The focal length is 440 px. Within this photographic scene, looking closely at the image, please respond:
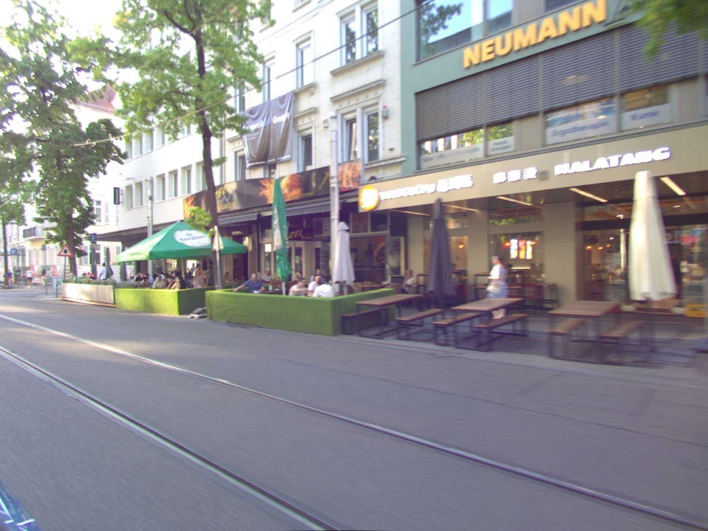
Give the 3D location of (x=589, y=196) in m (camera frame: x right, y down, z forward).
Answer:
(6.48, -1.84, 12.36)

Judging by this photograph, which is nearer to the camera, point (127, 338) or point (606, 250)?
point (127, 338)

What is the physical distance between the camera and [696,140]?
8.01 meters

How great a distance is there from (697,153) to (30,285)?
157 feet

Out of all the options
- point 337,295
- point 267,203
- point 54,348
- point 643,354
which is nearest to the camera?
point 643,354

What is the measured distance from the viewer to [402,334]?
9.78 meters

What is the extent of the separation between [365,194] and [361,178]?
769 millimetres

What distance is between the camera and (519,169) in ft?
32.8

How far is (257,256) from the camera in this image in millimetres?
20769

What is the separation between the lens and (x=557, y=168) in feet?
31.2

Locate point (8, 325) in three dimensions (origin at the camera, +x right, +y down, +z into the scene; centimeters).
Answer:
(-1003, 170, 1248)

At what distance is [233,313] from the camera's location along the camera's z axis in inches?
492

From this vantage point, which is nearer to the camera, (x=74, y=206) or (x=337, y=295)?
(x=337, y=295)

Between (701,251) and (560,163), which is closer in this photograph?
(560,163)

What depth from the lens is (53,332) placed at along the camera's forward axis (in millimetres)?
10819

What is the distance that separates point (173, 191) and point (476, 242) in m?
20.1

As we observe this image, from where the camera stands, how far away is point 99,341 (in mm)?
9283

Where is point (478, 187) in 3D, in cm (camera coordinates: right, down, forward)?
(297, -181, 1065)

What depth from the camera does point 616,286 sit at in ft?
39.6

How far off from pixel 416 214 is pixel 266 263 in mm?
8978

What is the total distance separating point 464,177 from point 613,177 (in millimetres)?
3188

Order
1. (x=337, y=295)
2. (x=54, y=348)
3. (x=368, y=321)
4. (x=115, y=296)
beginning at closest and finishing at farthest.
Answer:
(x=54, y=348) → (x=368, y=321) → (x=337, y=295) → (x=115, y=296)

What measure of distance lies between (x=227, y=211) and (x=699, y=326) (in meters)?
15.5
